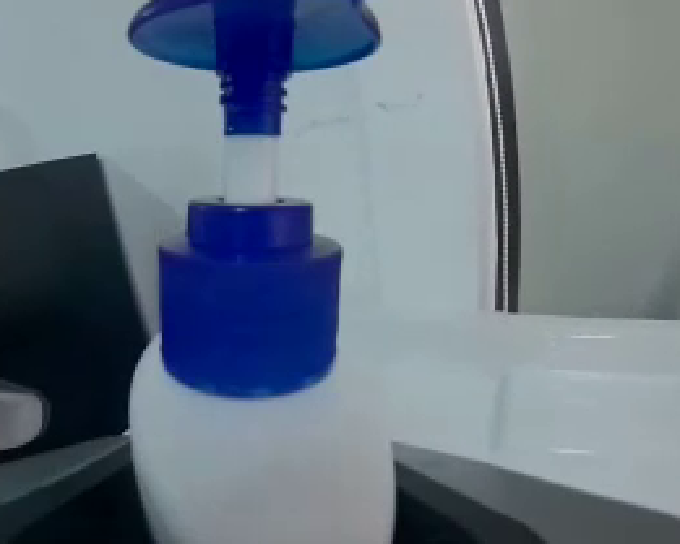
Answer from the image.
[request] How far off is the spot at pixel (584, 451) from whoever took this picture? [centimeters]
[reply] 27.2 centimeters
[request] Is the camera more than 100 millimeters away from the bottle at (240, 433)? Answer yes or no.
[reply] no
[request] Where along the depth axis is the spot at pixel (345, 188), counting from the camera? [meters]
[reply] 0.383 meters
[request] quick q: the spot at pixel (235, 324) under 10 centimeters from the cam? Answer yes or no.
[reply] yes
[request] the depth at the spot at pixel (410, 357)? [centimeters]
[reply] 38.0 centimeters
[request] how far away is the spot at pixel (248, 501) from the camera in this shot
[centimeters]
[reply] 6.5 centimeters
